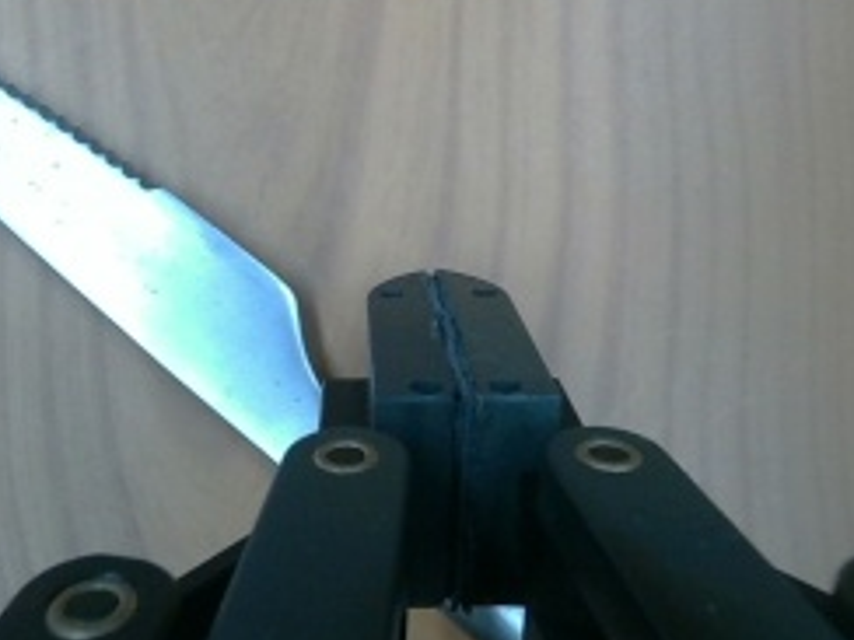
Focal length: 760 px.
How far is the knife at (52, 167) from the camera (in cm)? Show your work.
Real size ≈ 1.8 cm
Opposite edges: (4, 222), (80, 135)
Size in pixels = sqrt((80 - 4)^2 + (222 - 135)^2) = 116 px
Distance = focal length * real size / size in pixels = 760 * 1.8 / 116 = 11.8 cm
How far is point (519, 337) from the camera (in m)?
0.087
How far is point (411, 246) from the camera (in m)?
0.115
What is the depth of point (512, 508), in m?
0.081
